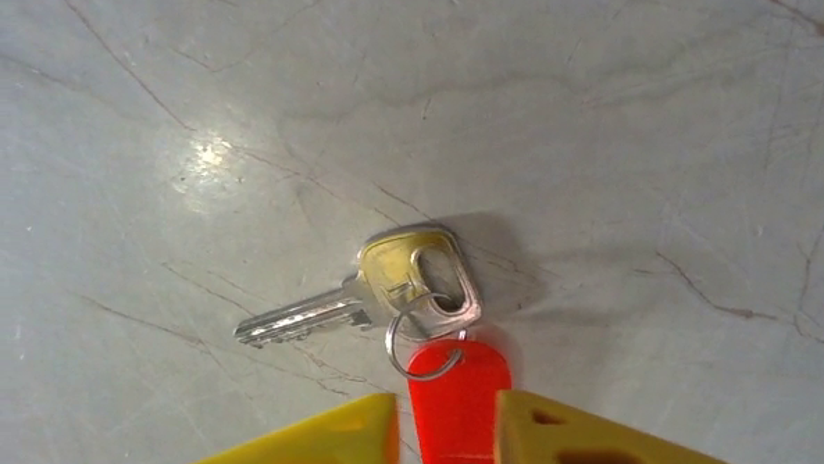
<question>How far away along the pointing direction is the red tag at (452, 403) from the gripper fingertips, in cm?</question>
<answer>roughly 2 cm</answer>
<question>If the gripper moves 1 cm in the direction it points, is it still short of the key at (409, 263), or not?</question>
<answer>yep</answer>
